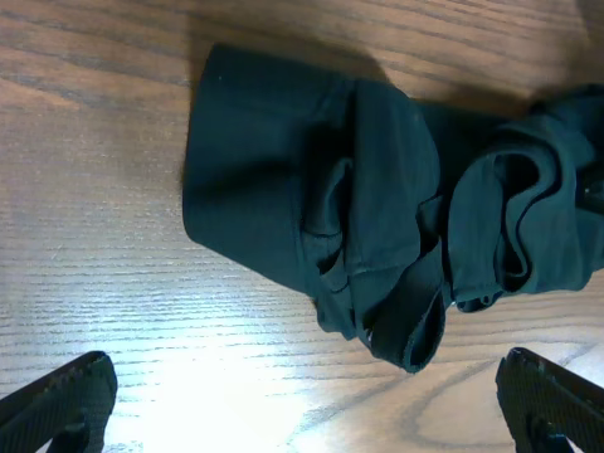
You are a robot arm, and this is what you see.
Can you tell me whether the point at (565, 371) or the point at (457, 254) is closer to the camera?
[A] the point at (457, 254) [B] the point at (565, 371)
[B]
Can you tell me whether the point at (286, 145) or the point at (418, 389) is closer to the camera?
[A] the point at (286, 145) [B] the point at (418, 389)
[A]
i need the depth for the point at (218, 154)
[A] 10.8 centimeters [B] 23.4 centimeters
[B]
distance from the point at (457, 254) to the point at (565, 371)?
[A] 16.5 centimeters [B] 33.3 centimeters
[A]
